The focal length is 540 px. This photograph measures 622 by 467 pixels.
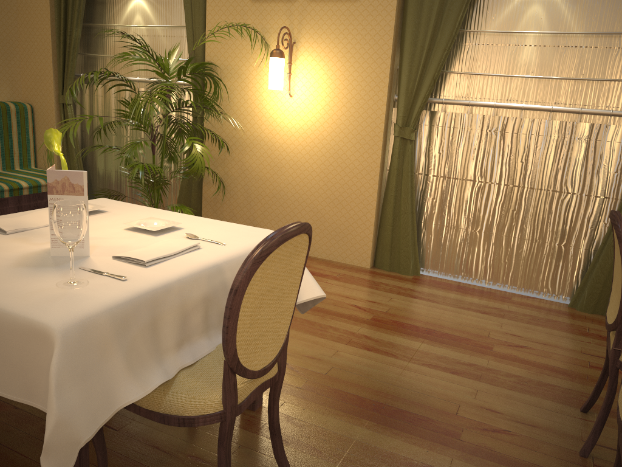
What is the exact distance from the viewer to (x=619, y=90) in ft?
11.6

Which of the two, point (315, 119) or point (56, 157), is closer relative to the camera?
point (315, 119)

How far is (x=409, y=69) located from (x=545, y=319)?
6.42ft

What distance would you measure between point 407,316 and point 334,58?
2.02 meters

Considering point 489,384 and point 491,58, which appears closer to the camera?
point 489,384

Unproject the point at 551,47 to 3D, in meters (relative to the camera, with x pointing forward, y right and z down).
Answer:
(3.65, 1.63, -1.26)

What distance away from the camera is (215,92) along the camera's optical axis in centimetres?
400

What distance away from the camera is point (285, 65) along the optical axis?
428 cm

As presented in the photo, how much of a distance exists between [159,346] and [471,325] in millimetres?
2292

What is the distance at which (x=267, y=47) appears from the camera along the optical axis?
13.3 ft

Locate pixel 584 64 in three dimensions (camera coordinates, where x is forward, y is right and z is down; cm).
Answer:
(358, 182, -112)

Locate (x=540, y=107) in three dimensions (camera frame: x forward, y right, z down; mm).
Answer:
(3691, 1571, -859)

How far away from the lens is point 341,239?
14.3 ft

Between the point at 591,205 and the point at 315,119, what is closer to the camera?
the point at 591,205

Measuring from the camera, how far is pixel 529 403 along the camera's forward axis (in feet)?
8.16

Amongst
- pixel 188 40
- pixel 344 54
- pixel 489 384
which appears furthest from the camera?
pixel 188 40

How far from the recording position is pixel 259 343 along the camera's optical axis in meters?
1.58

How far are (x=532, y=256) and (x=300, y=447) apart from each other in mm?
2563

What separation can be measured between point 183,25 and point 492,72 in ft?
9.12

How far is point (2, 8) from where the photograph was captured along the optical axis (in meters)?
5.32

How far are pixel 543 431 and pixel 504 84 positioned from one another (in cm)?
247

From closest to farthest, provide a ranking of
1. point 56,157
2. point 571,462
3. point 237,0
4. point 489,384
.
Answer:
point 571,462 < point 489,384 < point 237,0 < point 56,157

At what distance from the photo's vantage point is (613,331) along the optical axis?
85.9 inches
